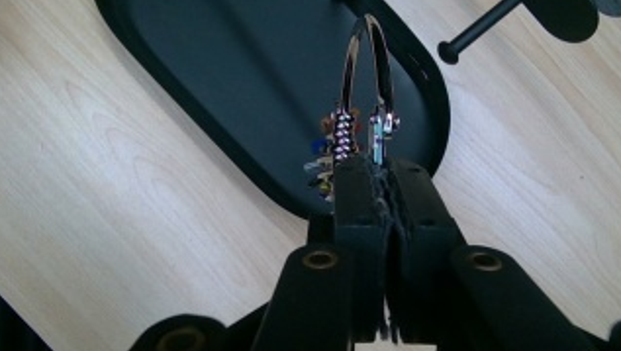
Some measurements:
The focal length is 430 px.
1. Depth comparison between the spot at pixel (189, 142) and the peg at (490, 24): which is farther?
the spot at pixel (189, 142)
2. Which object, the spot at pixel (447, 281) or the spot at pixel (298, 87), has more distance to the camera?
the spot at pixel (298, 87)
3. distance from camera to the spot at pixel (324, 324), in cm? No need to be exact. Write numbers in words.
six centimetres
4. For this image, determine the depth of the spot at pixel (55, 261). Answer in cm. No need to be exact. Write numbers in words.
thirty-three centimetres
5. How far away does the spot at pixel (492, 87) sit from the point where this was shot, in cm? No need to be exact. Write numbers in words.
thirty-three centimetres
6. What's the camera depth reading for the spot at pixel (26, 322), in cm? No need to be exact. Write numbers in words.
thirty-three centimetres
